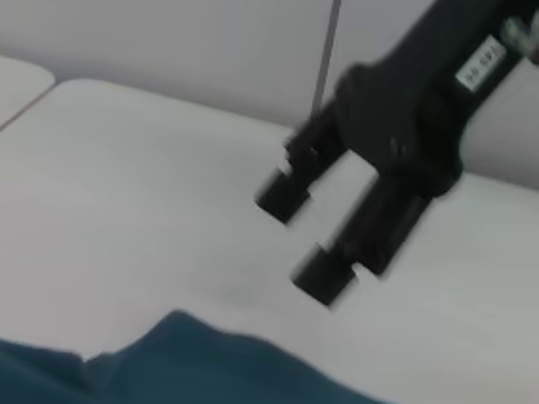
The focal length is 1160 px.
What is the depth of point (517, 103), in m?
0.811
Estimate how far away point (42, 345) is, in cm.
55.4
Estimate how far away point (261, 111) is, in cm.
86.4
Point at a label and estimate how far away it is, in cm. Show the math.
Location: (490, 52)
Opposite edges: (463, 86), (499, 42)
Size in pixels = sqrt((499 - 463)^2 + (86 - 42)^2) = 57 px
Physical size ≈ 2.3 cm
Distance from the camera = focal length * physical size / size in pixels = 1160 * 2.3 / 57 = 46.8 cm
